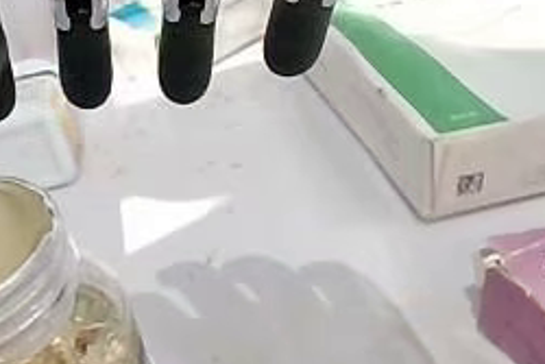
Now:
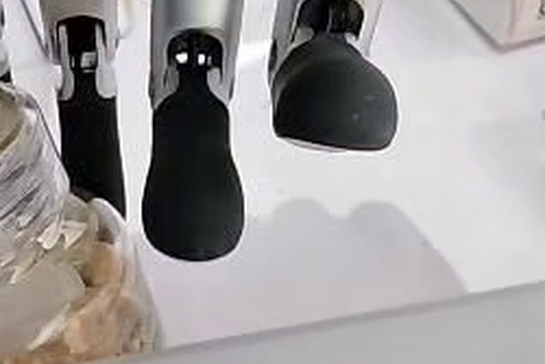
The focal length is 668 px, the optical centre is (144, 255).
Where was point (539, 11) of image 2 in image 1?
[457, 189]
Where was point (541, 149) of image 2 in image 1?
[465, 327]
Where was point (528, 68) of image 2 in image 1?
[450, 242]
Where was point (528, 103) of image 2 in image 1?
[451, 279]
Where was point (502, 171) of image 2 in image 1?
[426, 352]
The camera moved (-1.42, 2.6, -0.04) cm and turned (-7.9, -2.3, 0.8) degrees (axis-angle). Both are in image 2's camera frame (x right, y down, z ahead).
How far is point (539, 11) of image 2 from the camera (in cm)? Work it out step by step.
In image 1: (457, 189)
Lens distortion: small
With the camera's turn undone = (457, 189) rotated by (7.9, 2.3, -0.8) degrees = (497, 87)
Shift in y = 87 - 11 = 76 px
Pixels from centre = 87 - 255 = -168 px
Depth = (focal length × move down - pixels from centre × move ahead) / shift = (668 × 2.6 - (-168) × (-0.04)) / 76 = (1736.8 - 6.72) / 76 = 1730.08 / 76 = 22.8 cm
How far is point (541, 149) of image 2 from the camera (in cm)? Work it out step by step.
In image 1: (465, 327)
Lens distortion: small
With the camera's turn undone = (465, 327) rotated by (7.9, 2.3, -0.8) degrees = (497, 230)
Shift in y = 230 - 149 = 81 px
Pixels from centre = 230 - 255 = -25 px
Depth = (focal length × move down - pixels from centre × move ahead) / shift = (668 × 2.6 - (-25) × (-0.04)) / 81 = (1736.8 - 1) / 81 = 1735.8 / 81 = 21.4 cm
